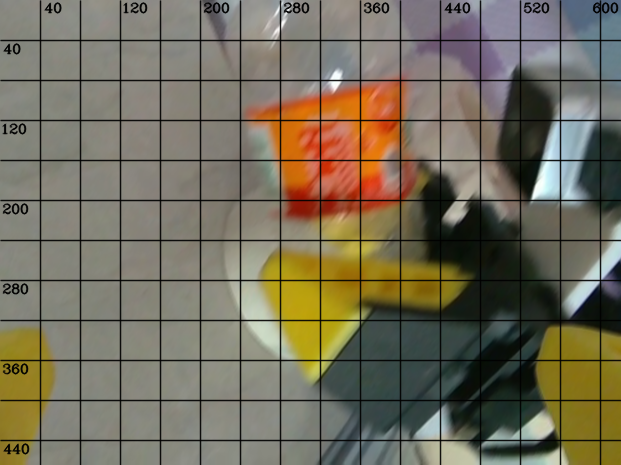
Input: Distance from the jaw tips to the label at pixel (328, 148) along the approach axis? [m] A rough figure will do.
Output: 0.08
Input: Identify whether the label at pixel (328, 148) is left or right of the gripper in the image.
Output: right
